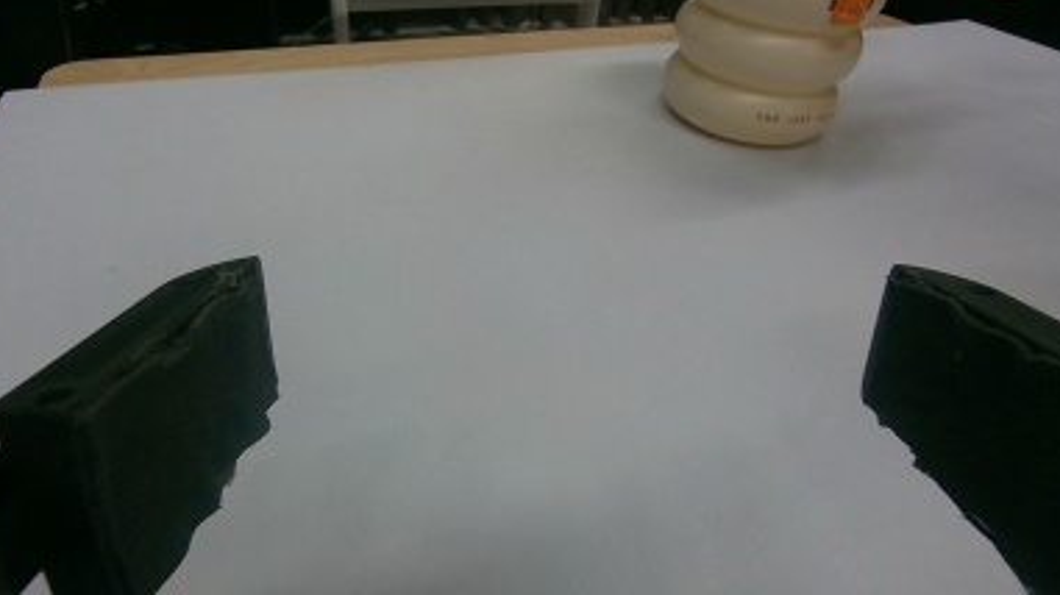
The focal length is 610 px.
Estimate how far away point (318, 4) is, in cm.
166.8
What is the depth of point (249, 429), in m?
0.076
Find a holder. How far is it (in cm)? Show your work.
Pixel: (772, 40)
Endpoints: (676, 16), (858, 56)
Apparent size = √((858 − 676)² + (56 − 16)²) = 186 px
True size ≈ 9.8 cm
Distance = focal length × true size / apparent size = 610 × 9.8 / 186 = 32.1 cm
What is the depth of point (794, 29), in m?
0.301
